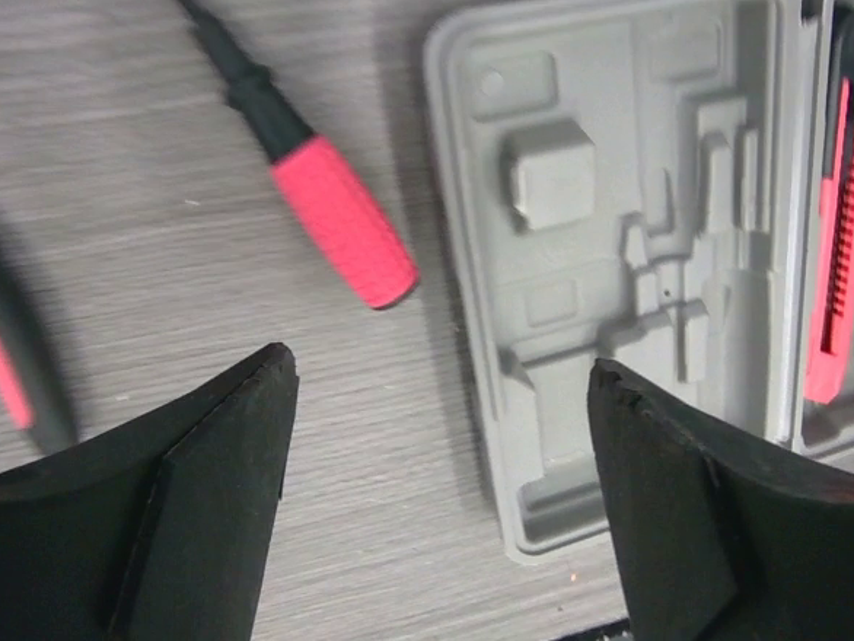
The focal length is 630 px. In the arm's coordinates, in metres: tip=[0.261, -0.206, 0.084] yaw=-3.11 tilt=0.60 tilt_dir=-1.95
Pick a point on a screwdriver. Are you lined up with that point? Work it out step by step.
Screwdriver: at (335, 207)
Where the gripper would land, going straight down: (398, 300)
Gap right in the image ≈ -0.017 m
Gap up in the image ≈ 0.030 m
Image right, in the arm's axes = (cos(yaw), sin(yaw)) = (cos(-3.11), sin(-3.11)) = (-1.000, -0.032)
Image up, in the arm's axes = (-sin(yaw), cos(yaw)) = (0.032, -1.000)
Move = gap right × image right + gap up × image up = -0.017 × (-1.000, -0.032) + 0.030 × (0.032, -1.000) = (0.018, -0.029) m
Goal = tip + move = (0.261, -0.206) + (0.018, -0.029) = (0.279, -0.235) m
Length of the move = √(0.018² + (-0.029)²) = 0.034 m
Lined up (within 0.02 m)? 0.034 ≥ 0.02, so no
